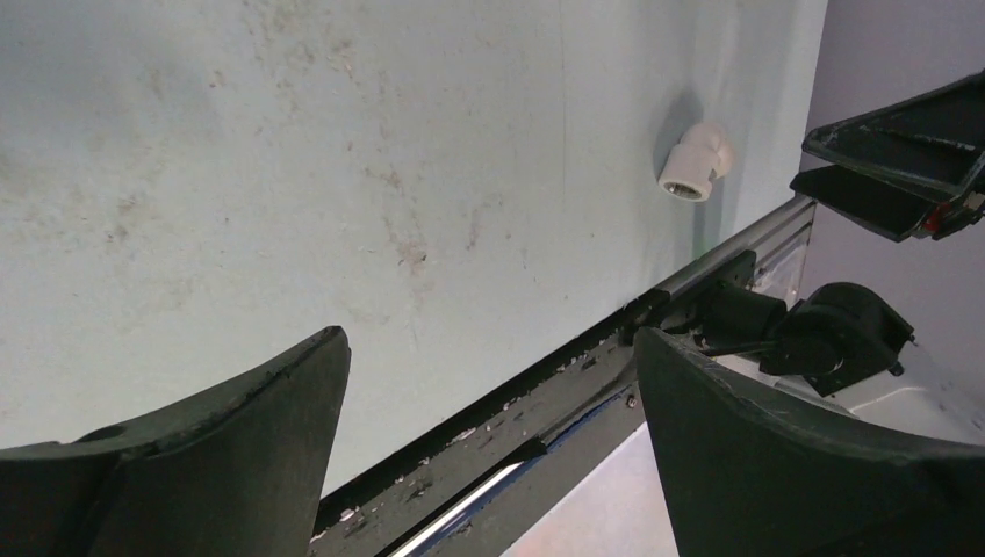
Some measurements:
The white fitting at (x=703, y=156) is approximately 4cm in width.
